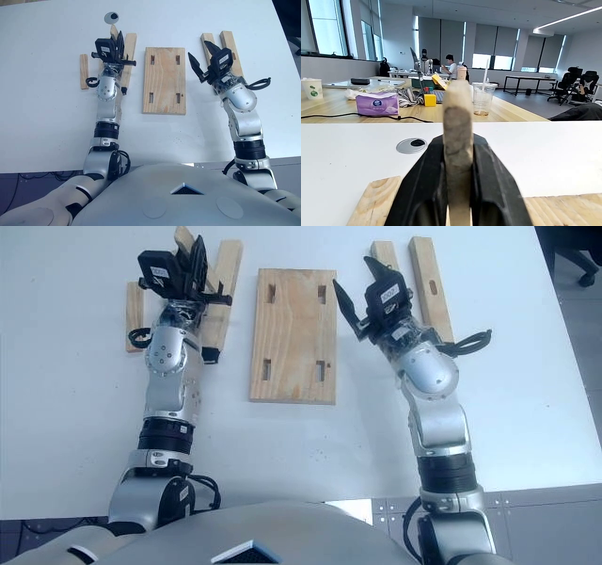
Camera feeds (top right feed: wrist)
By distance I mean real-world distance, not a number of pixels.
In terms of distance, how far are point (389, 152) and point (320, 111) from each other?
1.128 ft

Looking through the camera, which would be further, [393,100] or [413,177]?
[393,100]

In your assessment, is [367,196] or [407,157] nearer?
[367,196]

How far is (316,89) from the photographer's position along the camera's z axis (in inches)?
20.97

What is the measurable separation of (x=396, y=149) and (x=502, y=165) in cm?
20.1

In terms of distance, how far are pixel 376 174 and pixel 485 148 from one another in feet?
0.525

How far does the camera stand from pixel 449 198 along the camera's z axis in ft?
0.237

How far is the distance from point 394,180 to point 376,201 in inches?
1.14

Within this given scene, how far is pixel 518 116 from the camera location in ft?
1.618

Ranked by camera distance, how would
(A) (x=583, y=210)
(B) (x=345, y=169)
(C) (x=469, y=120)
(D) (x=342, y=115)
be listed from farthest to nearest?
1. (D) (x=342, y=115)
2. (B) (x=345, y=169)
3. (A) (x=583, y=210)
4. (C) (x=469, y=120)

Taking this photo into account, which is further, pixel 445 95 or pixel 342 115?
pixel 342 115

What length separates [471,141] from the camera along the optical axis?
61mm

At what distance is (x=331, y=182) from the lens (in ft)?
0.535

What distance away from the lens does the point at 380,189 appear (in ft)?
0.474

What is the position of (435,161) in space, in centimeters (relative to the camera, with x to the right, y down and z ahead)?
(-0.9, 1.7, 6.3)

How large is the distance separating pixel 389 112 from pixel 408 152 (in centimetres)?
23.4

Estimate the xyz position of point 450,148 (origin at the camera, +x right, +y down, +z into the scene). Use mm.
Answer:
(-2, 11, 61)

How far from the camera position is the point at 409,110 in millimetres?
474

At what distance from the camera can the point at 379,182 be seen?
0.152 m

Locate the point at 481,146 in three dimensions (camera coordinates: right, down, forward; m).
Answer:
(0.013, 0.011, 0.069)

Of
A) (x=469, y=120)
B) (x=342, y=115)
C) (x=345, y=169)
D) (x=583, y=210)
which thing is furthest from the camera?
(x=342, y=115)

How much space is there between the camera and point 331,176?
17.1cm

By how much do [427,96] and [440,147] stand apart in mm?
490
